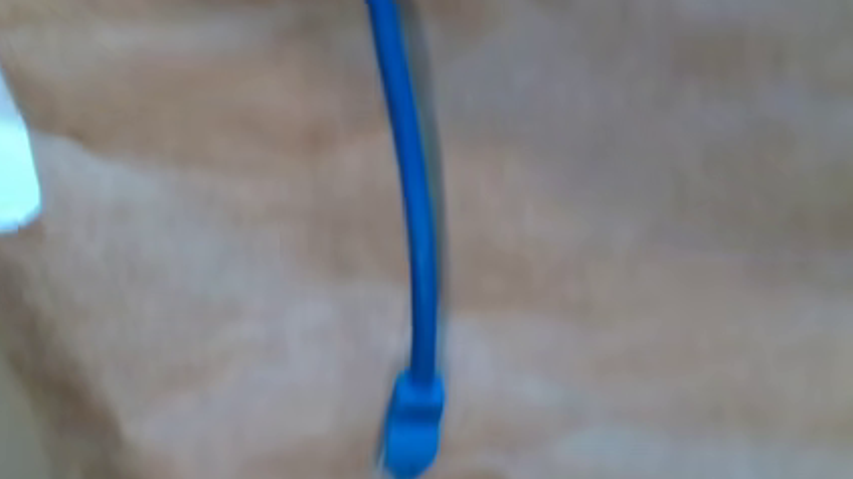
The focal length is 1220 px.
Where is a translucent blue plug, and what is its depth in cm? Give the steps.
Location: (411, 429)
Opposite edges: (384, 426), (438, 433)
Apparent span = √((438 - 384)² + (433 - 426)²) = 54 px
Physical span ≈ 1.4 cm
Distance from the camera = focal length · physical span / apparent span = 1220 · 1.4 / 54 = 31.6 cm
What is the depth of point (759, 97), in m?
0.274
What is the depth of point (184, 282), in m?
0.305
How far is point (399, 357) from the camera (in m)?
0.307
